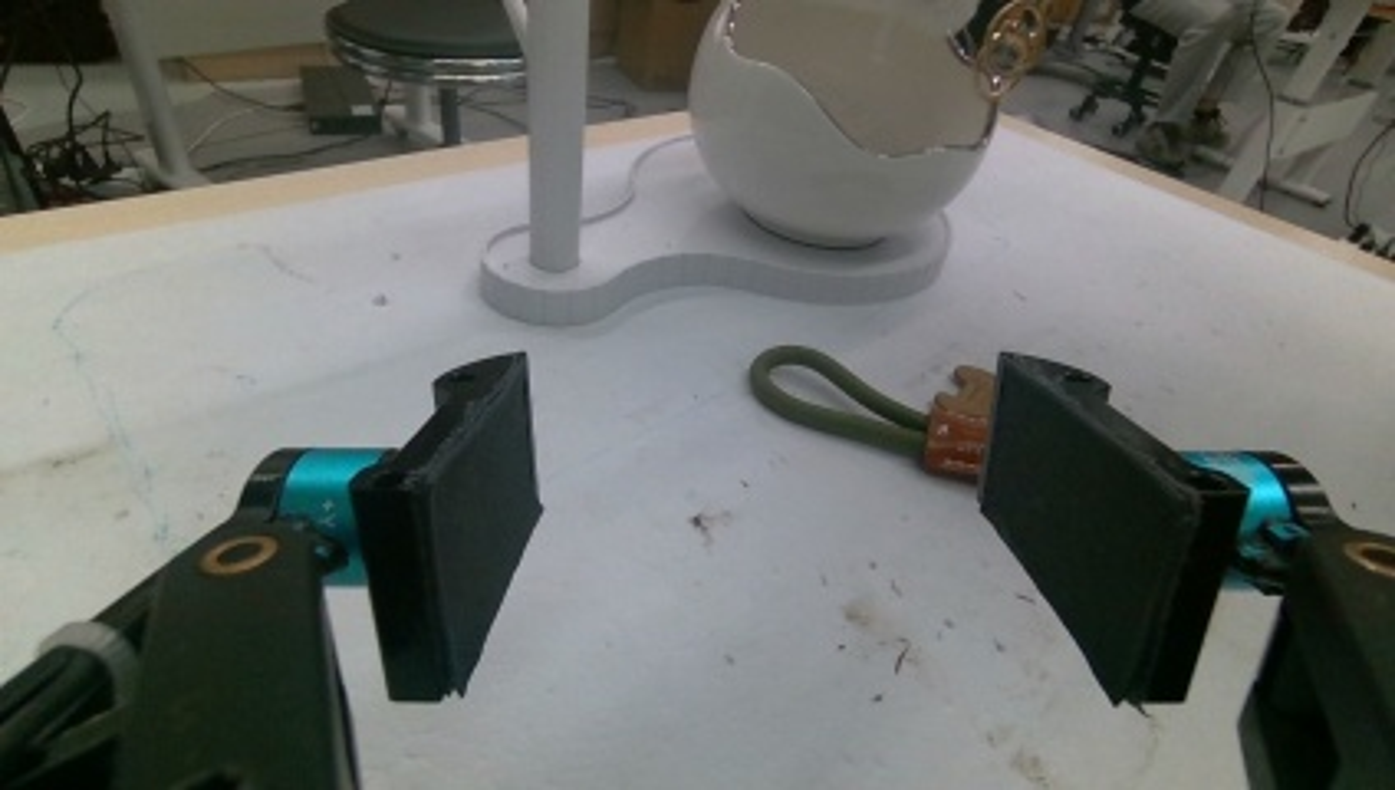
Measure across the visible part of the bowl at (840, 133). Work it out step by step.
Physical size ≈ 13.5 cm
Edge pixels: (692, 123), (995, 123)
Apparent size = 995 - 692 = 303 px
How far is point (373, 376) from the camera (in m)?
0.241
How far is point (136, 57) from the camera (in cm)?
135.8
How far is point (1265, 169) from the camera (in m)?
2.526
